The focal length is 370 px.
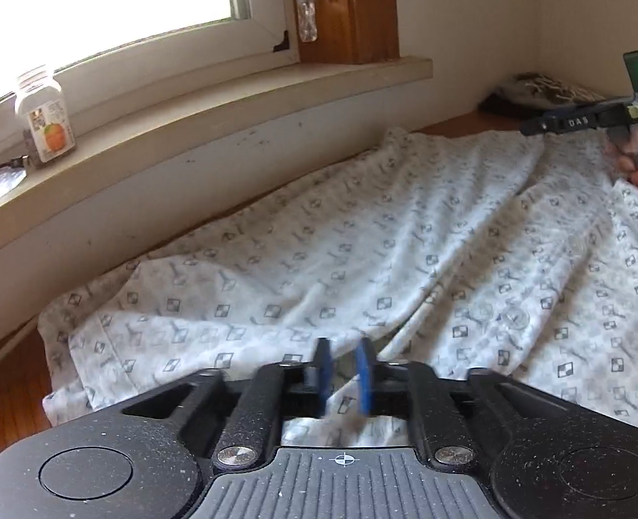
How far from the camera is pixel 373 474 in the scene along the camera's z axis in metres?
0.056

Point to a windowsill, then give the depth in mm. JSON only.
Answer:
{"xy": [189, 117], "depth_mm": 270}

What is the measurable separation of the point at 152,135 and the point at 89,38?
20.0 cm

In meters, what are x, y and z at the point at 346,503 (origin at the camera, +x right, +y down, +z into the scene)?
(0.004, 0.038, 0.049)

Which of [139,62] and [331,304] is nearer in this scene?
[331,304]

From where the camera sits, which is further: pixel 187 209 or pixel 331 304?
pixel 187 209

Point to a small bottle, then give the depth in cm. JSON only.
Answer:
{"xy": [45, 117], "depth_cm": 22.7}

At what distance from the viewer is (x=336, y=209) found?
327 millimetres

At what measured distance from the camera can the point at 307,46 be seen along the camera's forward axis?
427 mm

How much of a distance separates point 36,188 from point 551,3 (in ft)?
3.455

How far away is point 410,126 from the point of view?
50.6 cm

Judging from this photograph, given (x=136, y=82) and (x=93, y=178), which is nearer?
(x=93, y=178)

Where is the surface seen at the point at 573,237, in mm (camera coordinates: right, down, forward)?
(207, -17, 250)

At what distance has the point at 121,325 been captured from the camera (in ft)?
0.750

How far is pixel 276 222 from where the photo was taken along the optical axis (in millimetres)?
312

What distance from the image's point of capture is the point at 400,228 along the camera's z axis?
29.2cm

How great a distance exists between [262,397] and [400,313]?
151mm

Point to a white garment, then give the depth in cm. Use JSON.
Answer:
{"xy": [387, 260], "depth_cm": 26.4}

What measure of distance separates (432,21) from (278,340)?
19.79 inches

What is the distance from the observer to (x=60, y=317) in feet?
0.736
